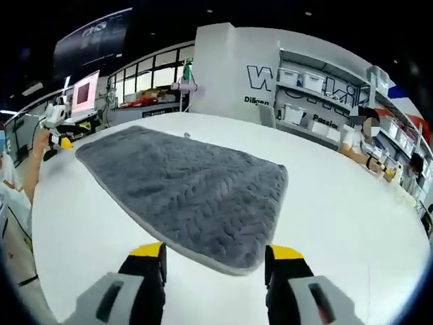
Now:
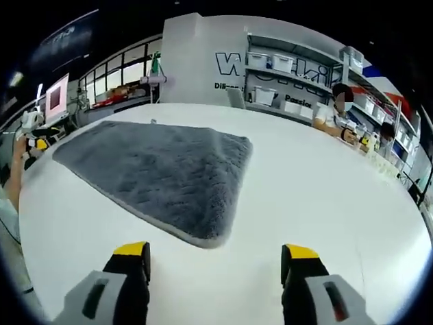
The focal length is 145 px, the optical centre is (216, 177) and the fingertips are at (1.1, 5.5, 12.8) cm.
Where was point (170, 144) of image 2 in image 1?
[203, 164]
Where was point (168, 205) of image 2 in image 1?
[197, 232]
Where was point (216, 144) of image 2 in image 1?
[254, 172]
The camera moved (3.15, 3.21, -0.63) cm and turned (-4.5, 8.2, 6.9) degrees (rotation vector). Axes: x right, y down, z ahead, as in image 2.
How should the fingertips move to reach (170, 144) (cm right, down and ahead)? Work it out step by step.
Match in image 1: (203, 164)
Lens distortion: too large to triangulate
Depth: about 31.2 cm
Right of the camera: about -10.5 cm
Down from the camera: about -7.6 cm
Offset = (right, down, depth) - fingertips = (-10.5, -7.6, 31.2) - (1.1, 5.5, 12.8) = (-11.6, -13.1, 18.4) cm
Between the fingers? no
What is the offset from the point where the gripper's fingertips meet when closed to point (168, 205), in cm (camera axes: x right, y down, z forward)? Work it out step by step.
Match in image 1: (197, 232)
Lens distortion: too large to triangulate
Depth: about 17.4 cm
Right of the camera: about -6.0 cm
Down from the camera: about 3.5 cm
Offset = (right, down, depth) - fingertips = (-6.0, 3.5, 17.4) - (1.1, 5.5, 12.8) = (-7.1, -2.0, 4.6) cm
Between the fingers? no
